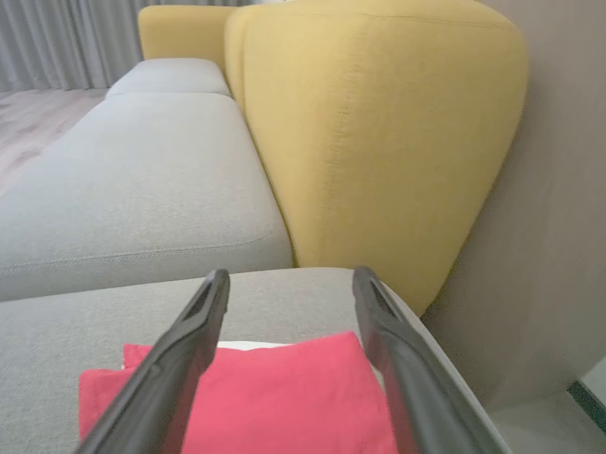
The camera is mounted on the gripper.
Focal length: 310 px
> Roughly how far is point column 59, row 277 from point column 91, row 403 in the actual scene? Roughly is fine. Tell me briefly.
About 328 millimetres apart.
> Find the distance between point column 9, row 366 and the camera. Roughly is fine. Tell me briefly.
Roughly 248 millimetres from the viewpoint.
> Distance of point column 61, row 62 from the lens? Roughly is fine. Tell me briefly.
About 2763 millimetres from the camera.
> i need the depth for point column 110, row 33
Roughly is fine. Answer in a sentence.
It's roughly 2768 millimetres from the lens.
> Find the depth of point column 432, row 128. Roughly is fine. Tell me briefly.
About 416 millimetres from the camera.
> Who's closer to the camera, point column 91, row 403 or point column 59, row 277? Tell me briefly.
Point column 91, row 403, by the look of it.
> What is the Euclidean distance between point column 432, row 128 and point column 422, row 52? Roughly is fine. Tell me briefly.
Around 89 millimetres.
> i need the depth for point column 422, row 52
Roughly is fine. Answer in a sentence.
It's about 375 millimetres away.
